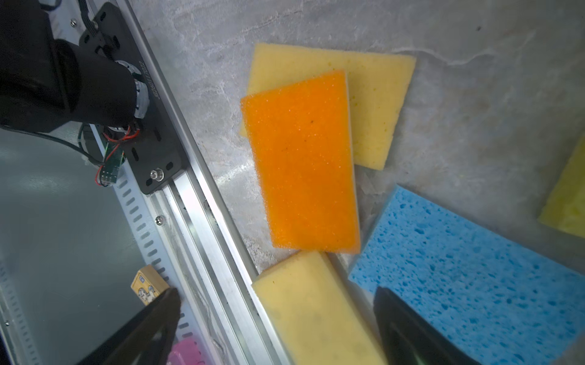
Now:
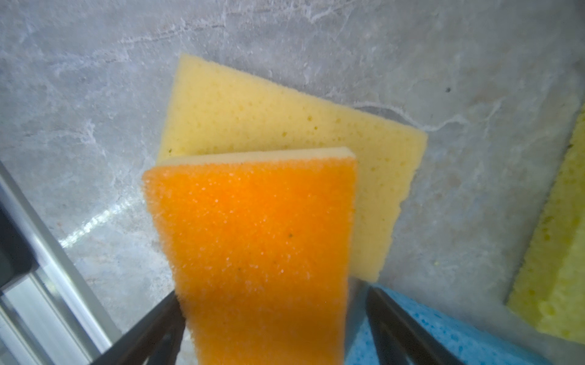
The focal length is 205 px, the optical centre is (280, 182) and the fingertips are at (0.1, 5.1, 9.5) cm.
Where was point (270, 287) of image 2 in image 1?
[303, 157]
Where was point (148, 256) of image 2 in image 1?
[246, 162]
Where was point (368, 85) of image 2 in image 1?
[404, 35]
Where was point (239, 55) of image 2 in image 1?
[309, 28]
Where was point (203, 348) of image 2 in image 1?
[268, 201]
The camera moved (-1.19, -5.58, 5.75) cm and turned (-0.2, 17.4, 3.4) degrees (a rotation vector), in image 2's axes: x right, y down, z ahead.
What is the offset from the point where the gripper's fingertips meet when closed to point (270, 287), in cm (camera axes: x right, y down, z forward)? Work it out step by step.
In image 1: (303, 157)
Lens distortion: small
With the camera's turn undone = (303, 157) rotated by (0.2, -17.4, -3.4) degrees = (239, 156)
Disparity in y = 156 - 287 = -131 px
Pixels from centre = 156 - 182 = -26 px
Depth = (focal length * move down - pixels from centre * move ahead) / disparity = (205 * (-5.58) - (-26) * 5.75) / (-131) = (-1143.9 - (-149.5)) / (-131) = -994.4 / (-131) = 7.6 cm
Right of the camera ≈ -0.4 cm
Down from the camera ≈ 3.6 cm
Offset = (right, down, depth) - fingertips = (-0.4, 3.6, 7.6) - (0.1, 5.1, 9.5) = (-0.5, -1.5, -1.9) cm
Between the fingers? no
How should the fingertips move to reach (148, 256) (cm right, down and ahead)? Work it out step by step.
In image 1: (246, 162)
Lens distortion: small, but non-square pixels can throw off triangulation
Estimated depth ≈ 12.1 cm
Right of the camera ≈ -7.7 cm
Down from the camera ≈ 4.1 cm
Offset = (right, down, depth) - fingertips = (-7.7, 4.1, 12.1) - (0.1, 5.1, 9.5) = (-7.8, -1.0, 2.6) cm
Between the fingers? no
